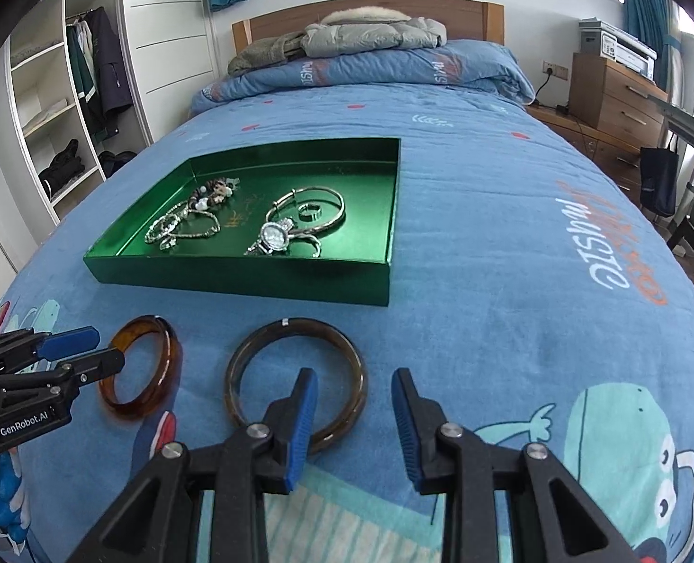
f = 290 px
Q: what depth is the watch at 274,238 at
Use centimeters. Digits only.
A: 21.2
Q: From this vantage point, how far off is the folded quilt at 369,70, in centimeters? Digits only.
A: 94.8
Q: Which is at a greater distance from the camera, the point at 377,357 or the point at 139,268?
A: point at 139,268
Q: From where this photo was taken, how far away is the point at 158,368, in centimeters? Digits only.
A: 14.2
